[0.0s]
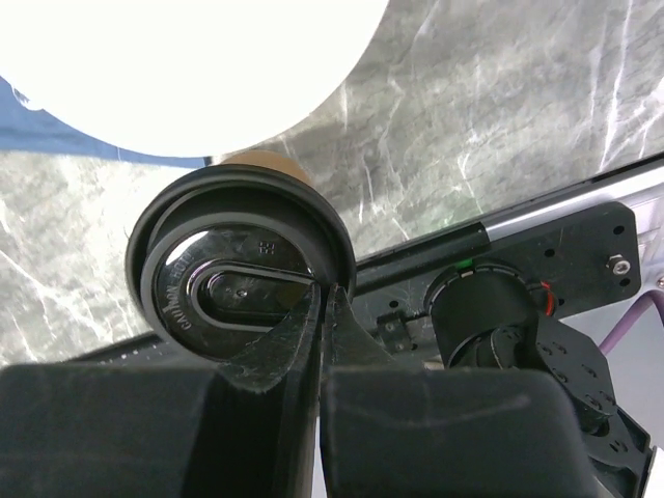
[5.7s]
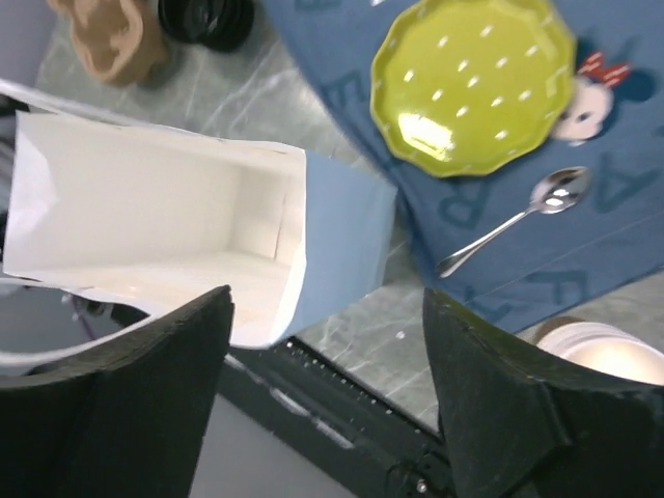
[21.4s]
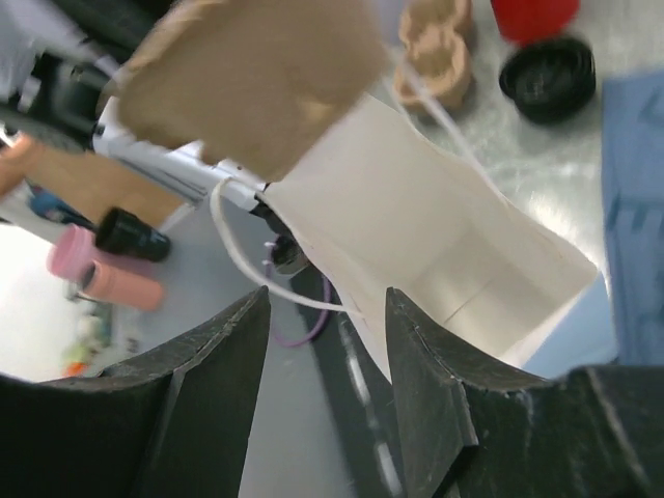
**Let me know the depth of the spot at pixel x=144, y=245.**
811 mm

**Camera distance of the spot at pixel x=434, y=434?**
70 mm

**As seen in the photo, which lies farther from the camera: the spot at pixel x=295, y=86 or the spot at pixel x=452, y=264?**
the spot at pixel x=452, y=264

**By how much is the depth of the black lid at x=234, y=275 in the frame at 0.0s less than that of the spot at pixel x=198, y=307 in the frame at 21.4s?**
600 mm

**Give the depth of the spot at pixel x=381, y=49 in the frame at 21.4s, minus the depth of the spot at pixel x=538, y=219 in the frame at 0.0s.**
-123 mm

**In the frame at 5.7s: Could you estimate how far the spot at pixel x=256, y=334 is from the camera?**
235 mm

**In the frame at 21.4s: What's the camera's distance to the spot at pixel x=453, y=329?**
475 mm

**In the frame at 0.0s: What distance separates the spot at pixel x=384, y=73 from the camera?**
211 mm

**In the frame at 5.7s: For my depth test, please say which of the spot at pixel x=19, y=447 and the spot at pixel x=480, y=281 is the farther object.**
the spot at pixel x=480, y=281

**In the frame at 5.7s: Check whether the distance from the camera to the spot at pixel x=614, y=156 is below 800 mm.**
yes

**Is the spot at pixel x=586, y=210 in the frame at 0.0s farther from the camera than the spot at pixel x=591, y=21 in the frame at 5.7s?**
no

